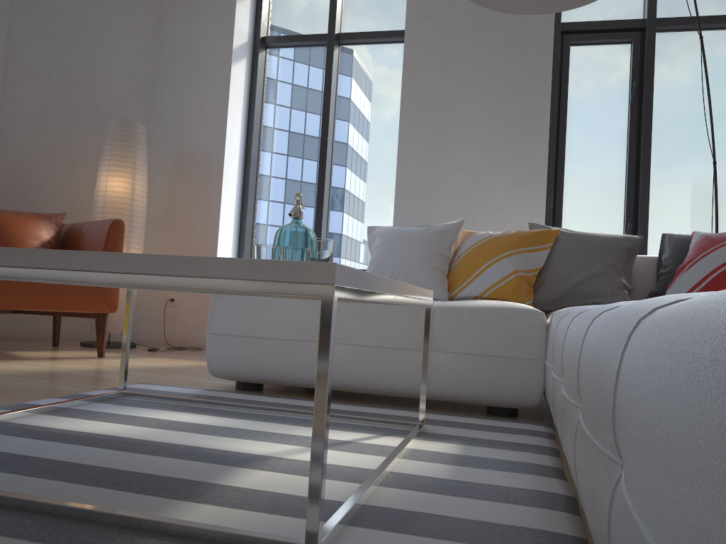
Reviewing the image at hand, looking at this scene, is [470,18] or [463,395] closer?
[463,395]

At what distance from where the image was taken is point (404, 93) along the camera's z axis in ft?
14.3

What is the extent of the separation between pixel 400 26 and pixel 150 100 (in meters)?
2.01

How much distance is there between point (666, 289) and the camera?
9.21 ft

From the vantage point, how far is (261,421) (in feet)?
6.26

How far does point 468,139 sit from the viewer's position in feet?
13.9

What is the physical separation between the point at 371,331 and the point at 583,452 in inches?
60.8

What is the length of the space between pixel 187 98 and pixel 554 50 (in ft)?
8.91

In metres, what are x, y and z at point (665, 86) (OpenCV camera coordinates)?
(2.11, -1.30, 4.38)

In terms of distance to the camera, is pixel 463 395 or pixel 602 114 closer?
pixel 463 395

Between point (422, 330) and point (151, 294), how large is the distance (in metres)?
2.97

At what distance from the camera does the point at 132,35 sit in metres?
4.77

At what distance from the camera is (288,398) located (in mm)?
2414

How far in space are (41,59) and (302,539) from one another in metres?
4.55

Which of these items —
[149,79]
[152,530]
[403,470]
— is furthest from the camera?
[149,79]

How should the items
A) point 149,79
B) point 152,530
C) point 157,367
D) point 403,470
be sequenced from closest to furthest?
point 152,530 < point 403,470 < point 157,367 < point 149,79

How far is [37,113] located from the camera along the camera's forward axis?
443cm

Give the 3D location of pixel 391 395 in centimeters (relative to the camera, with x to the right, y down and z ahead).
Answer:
(11, 48, 243)

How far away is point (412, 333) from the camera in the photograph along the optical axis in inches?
93.3

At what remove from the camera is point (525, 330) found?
7.46 ft

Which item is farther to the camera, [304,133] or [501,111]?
[304,133]

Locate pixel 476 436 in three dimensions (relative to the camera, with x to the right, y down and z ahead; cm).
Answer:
(34, 50, 190)

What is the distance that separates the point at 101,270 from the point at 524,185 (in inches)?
137
